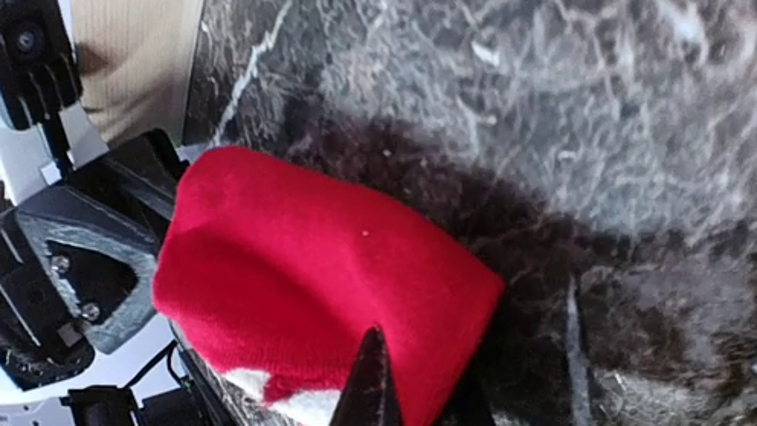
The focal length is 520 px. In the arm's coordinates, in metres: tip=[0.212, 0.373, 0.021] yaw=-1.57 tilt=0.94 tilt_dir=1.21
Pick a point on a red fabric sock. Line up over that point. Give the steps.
Red fabric sock: pixel (287, 260)
Going straight down, the gripper lands at: (478, 305)
Offset right in the image ≈ -0.028 m
Offset up in the image ≈ 0.005 m
Image right, in the arm's axes = (cos(yaw), sin(yaw)) = (cos(-1.57), sin(-1.57)) = (0.001, -1.000)
Image up, in the arm's axes = (-sin(yaw), cos(yaw)) = (1.000, 0.001)
Move = offset right × image right + offset up × image up = -0.028 × (0.001, -1.000) + 0.005 × (1.000, 0.001) = (0.005, 0.028) m
Goal = tip + move = (0.212, 0.373) + (0.005, 0.028) = (0.217, 0.401) m
Length of the move = √(0.005² + 0.028²) = 0.028 m
Already lined up (within 0.02 m)? 0.028 ≥ 0.02, so no
